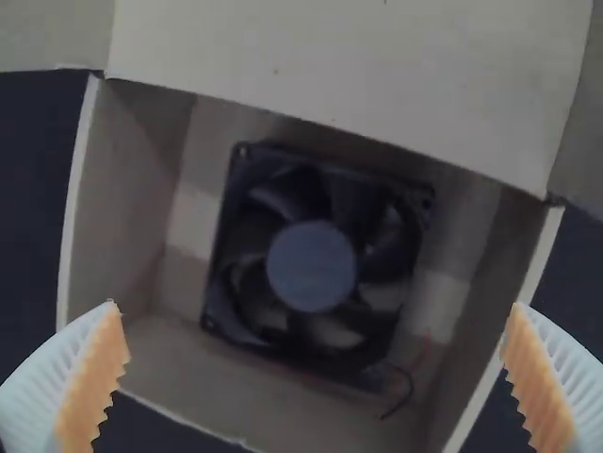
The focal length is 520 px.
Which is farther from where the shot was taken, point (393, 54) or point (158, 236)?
point (158, 236)

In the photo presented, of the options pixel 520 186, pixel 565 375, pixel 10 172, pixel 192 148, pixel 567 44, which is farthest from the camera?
pixel 10 172

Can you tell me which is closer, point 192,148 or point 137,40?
point 137,40

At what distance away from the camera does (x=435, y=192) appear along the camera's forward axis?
0.804ft

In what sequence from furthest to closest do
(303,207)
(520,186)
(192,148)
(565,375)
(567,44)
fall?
1. (192,148)
2. (303,207)
3. (520,186)
4. (567,44)
5. (565,375)

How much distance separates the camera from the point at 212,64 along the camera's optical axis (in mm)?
166

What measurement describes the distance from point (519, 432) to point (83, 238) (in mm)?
252

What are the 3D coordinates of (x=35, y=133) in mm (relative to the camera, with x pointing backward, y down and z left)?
(-297, -70, 184)

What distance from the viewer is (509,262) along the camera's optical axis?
0.19 metres

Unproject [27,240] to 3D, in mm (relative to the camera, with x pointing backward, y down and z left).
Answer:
(-311, 1, 195)

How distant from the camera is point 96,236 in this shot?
21.7 cm

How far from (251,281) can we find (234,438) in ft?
0.26

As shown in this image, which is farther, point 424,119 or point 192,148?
point 192,148

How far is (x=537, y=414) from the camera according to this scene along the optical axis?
99 millimetres

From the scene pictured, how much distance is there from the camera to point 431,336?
25.9cm

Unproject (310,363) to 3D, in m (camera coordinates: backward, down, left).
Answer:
(-0.256, 0.063, -0.001)

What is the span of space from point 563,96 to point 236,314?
0.19 meters

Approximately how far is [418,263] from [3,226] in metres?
0.28

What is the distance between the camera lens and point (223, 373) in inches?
10.11

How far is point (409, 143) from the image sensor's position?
0.16m

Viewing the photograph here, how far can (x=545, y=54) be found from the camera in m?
0.14

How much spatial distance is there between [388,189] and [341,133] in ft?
0.13

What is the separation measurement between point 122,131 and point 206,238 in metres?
0.08
